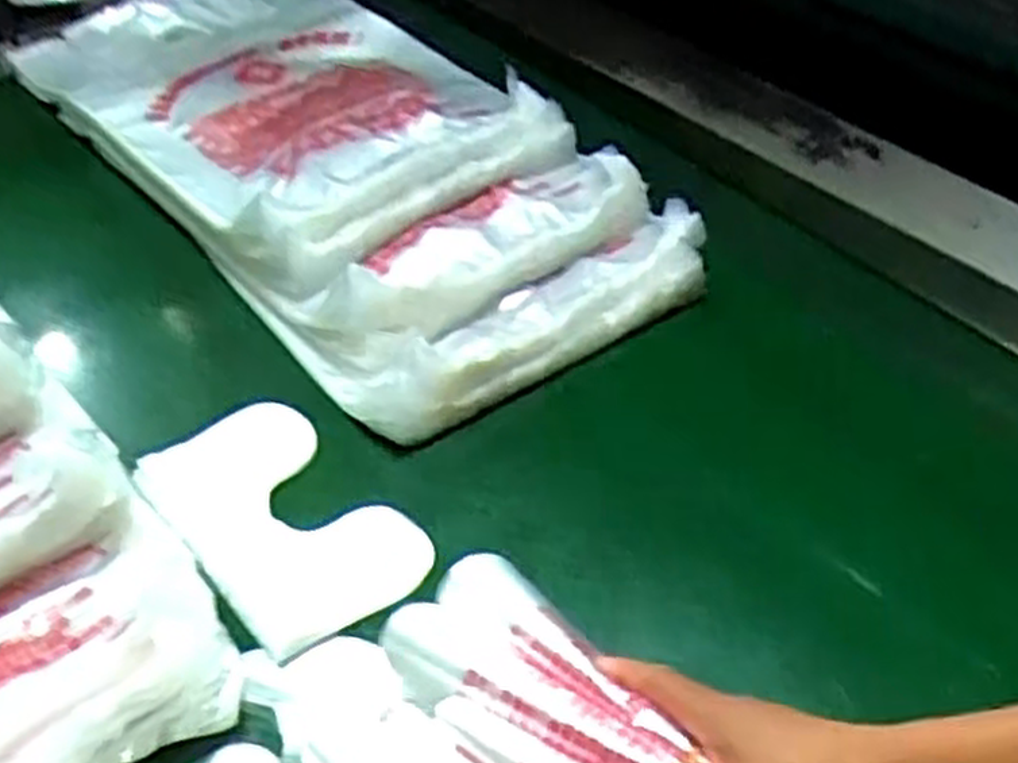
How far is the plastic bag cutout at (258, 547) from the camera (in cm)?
67.5
